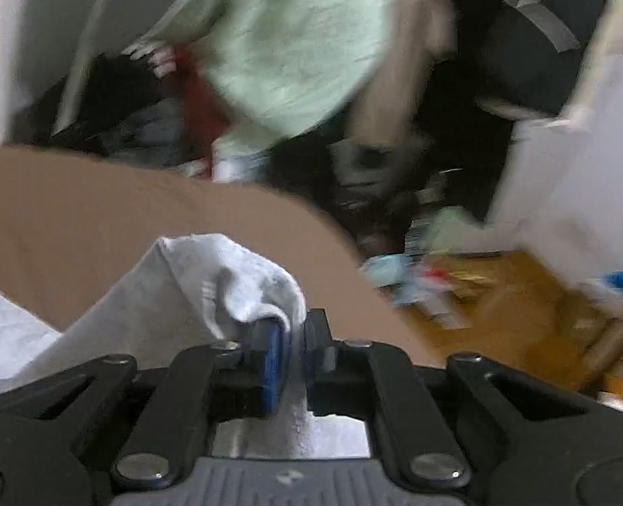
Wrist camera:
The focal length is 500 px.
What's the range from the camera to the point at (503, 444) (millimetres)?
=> 69 millimetres
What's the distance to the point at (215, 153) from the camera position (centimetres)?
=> 109 centimetres
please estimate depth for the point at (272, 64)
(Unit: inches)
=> 40 inches
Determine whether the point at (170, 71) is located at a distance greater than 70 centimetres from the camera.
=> Yep
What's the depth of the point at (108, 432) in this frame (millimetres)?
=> 77 millimetres
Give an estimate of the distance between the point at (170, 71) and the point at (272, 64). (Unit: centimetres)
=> 22 centimetres
